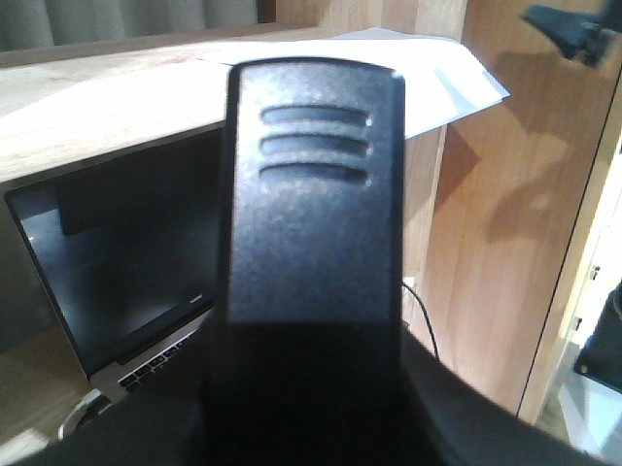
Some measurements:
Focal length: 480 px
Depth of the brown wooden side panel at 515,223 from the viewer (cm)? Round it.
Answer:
About 78cm
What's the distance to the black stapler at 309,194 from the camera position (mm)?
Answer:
About 84mm
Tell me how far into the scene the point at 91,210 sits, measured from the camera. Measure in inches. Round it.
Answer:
About 21in
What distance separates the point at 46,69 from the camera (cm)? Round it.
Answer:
About 40cm
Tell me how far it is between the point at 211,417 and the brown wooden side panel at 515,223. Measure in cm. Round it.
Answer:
About 79cm
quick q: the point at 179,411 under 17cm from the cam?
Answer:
Yes
